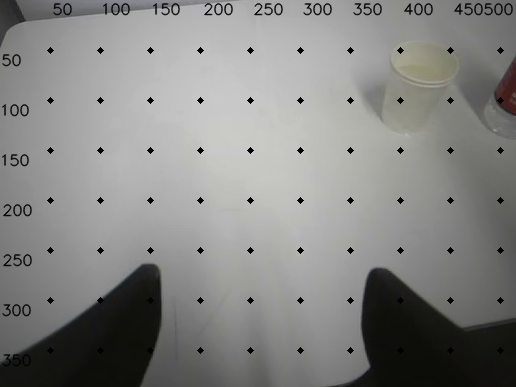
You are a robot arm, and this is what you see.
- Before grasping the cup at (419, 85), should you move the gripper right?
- Yep
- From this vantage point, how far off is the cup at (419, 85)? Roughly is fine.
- Approx. 38cm
